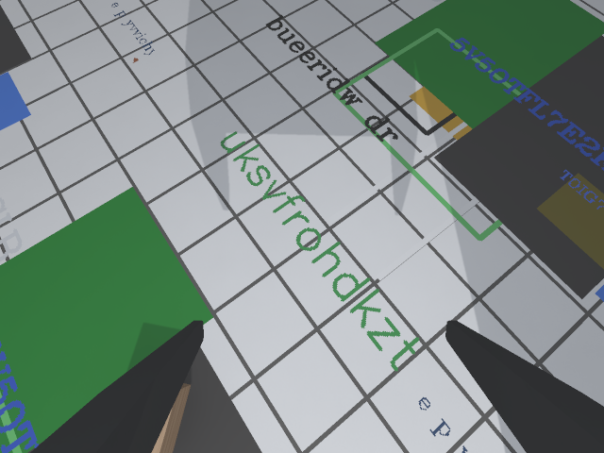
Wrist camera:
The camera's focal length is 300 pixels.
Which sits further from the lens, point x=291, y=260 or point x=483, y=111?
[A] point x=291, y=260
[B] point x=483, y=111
[B] point x=483, y=111
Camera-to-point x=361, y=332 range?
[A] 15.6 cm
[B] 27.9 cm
[A] 15.6 cm
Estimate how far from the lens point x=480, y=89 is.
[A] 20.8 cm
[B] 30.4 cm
[A] 20.8 cm
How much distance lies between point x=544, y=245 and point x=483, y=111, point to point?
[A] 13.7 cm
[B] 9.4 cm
[B] 9.4 cm
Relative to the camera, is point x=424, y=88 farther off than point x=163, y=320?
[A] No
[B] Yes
[B] Yes
